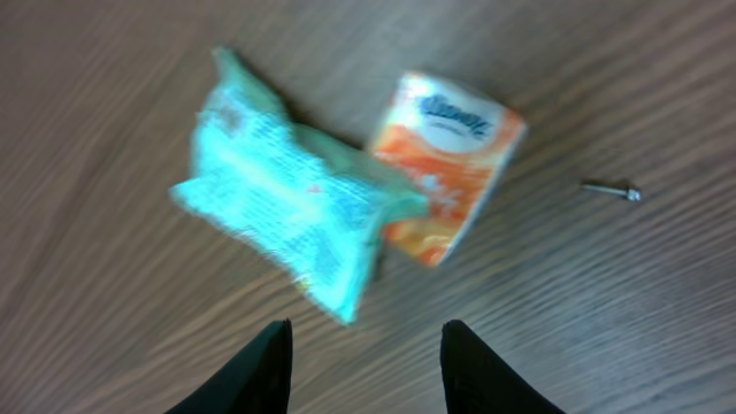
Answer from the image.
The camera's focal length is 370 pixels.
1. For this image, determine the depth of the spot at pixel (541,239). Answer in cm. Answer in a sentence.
From the viewpoint of this photo, the spot at pixel (541,239) is 18.3 cm away.
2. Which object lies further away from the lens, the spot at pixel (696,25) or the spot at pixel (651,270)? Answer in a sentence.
Between the spot at pixel (696,25) and the spot at pixel (651,270), the object deeper in the scene is the spot at pixel (651,270).
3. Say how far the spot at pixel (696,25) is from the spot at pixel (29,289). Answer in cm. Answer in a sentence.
The distance separating the spot at pixel (696,25) and the spot at pixel (29,289) is roughly 41.5 cm.
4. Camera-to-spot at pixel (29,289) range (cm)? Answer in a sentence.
The estimated depth of the spot at pixel (29,289) from the camera is 26.8 cm.
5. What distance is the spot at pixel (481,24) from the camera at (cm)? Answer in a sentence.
From the viewpoint of this photo, the spot at pixel (481,24) is 16.2 cm away.
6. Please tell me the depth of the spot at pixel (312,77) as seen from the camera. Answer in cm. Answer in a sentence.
The distance from the camera to the spot at pixel (312,77) is 18.3 cm.
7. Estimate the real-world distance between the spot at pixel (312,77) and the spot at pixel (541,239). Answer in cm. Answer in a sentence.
A string stretched from the spot at pixel (312,77) to the spot at pixel (541,239) would measure 13.8 cm.
